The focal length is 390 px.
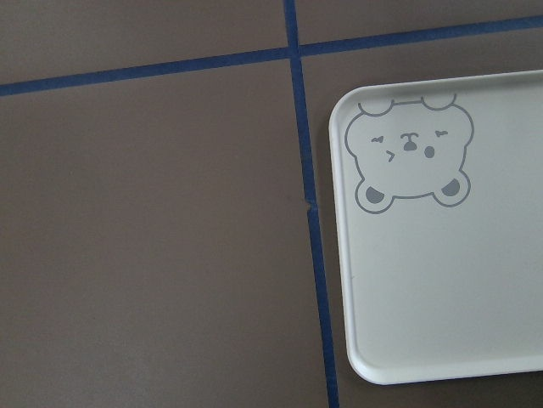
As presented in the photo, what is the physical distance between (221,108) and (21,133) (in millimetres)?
184

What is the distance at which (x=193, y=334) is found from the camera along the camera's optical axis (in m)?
0.370

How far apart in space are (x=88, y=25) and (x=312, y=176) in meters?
0.239

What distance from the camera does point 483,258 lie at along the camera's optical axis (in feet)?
1.168

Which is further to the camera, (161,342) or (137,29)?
(161,342)

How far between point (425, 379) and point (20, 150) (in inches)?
16.64

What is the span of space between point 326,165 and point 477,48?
0.541ft

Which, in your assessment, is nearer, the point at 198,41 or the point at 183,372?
the point at 198,41

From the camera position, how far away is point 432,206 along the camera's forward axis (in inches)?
13.91

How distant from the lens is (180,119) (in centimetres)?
35.3

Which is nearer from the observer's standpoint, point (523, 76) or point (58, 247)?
point (523, 76)

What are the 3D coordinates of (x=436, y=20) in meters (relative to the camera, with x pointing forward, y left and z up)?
(0.341, -0.143, 0.160)

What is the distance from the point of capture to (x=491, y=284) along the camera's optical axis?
358 mm

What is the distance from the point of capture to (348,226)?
356 mm

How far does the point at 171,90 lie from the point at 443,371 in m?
0.353

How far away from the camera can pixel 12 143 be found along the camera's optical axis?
358mm

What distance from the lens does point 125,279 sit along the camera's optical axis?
0.367m

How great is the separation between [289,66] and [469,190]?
0.636 ft

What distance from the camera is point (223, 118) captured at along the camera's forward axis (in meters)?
0.352

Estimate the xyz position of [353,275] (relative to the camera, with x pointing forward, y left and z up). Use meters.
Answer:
(0.359, -0.074, -0.063)

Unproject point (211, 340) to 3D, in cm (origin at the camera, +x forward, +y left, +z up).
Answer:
(37.0, 5.6, -12.6)
